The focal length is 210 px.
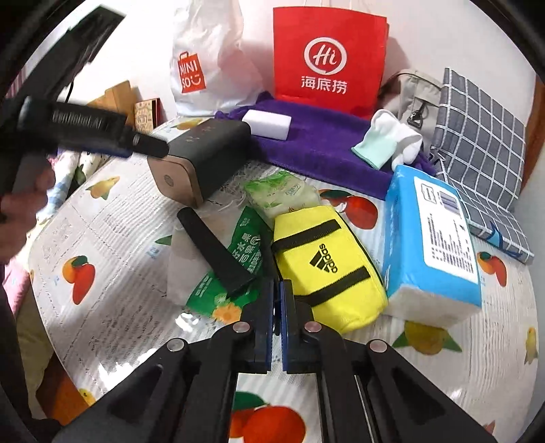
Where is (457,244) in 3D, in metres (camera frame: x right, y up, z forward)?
(0.152, -0.011, 0.128)

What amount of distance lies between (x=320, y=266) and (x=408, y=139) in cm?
23.6

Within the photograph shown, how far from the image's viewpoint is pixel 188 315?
15.2 cm

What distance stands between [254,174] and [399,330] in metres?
0.246

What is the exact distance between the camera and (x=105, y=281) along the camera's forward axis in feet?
0.535

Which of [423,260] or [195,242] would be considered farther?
[195,242]

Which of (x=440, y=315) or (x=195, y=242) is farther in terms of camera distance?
(x=195, y=242)

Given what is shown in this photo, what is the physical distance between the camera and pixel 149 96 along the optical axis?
2.066 feet

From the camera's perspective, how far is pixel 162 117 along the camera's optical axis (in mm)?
691

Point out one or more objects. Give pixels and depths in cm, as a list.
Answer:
- green snack packet (282,193): 19.6 cm
- red paper bag (328,57): 29.3 cm
- white sponge (267,123): 31.3 cm
- blue tissue pack (433,245): 12.8 cm
- black wedge (214,245): 17.9 cm
- yellow pouch (326,262): 15.3 cm

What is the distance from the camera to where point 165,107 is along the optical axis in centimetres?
65.5

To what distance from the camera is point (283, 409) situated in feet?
0.352

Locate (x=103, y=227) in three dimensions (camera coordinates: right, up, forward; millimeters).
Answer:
(-233, 6, 211)

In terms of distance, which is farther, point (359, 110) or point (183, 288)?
point (359, 110)

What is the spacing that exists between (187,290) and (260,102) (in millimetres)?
410

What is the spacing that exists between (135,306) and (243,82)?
450mm

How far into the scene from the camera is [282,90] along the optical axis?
390mm

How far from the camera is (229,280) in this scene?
0.498 ft
